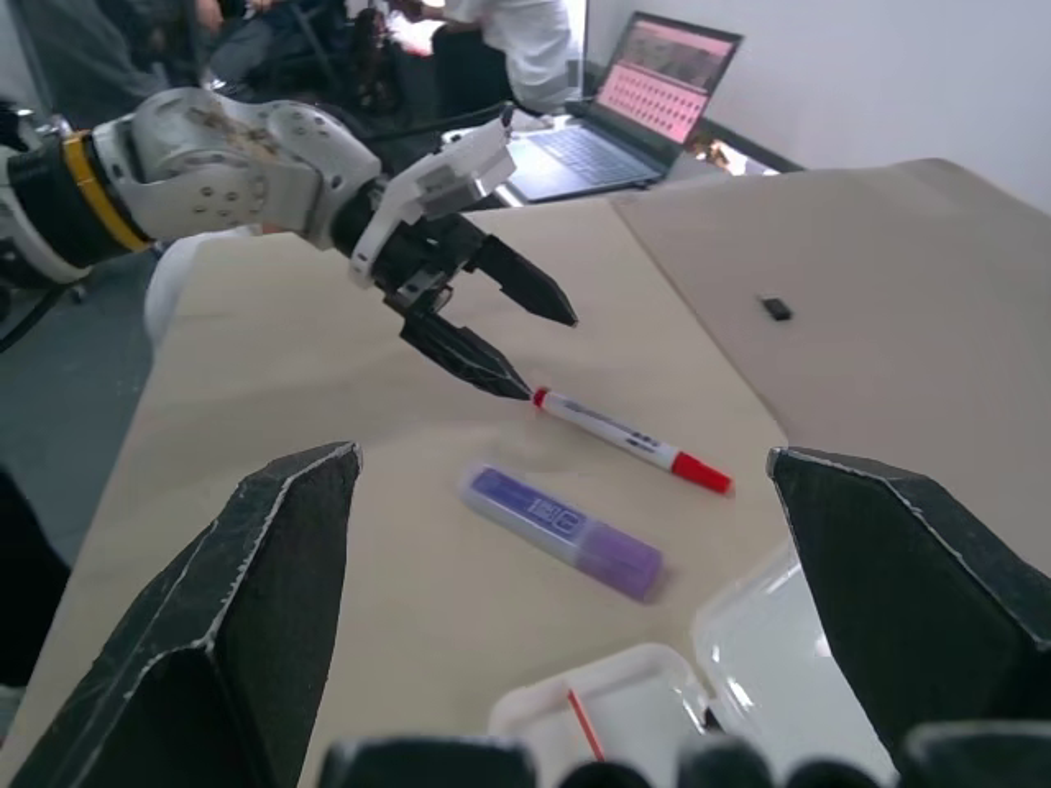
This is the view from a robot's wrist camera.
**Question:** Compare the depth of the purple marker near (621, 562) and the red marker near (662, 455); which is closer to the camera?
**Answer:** the purple marker

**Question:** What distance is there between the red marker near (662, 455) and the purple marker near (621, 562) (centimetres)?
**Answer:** about 7.9 cm

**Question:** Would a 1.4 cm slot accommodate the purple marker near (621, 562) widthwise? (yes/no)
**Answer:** no

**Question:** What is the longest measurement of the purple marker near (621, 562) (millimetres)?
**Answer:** about 107 mm

